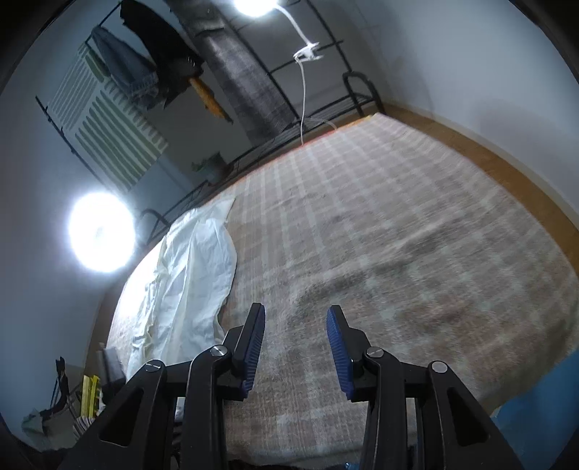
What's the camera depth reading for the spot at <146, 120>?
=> 724 mm.
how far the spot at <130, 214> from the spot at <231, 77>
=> 637 mm.
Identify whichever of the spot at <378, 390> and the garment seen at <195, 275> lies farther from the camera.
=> The garment seen at <195, 275>.
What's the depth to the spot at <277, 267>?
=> 328 mm.
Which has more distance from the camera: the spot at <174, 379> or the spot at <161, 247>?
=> The spot at <161, 247>.
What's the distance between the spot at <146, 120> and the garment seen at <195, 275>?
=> 863 mm.
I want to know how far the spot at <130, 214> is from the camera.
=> 705 mm.
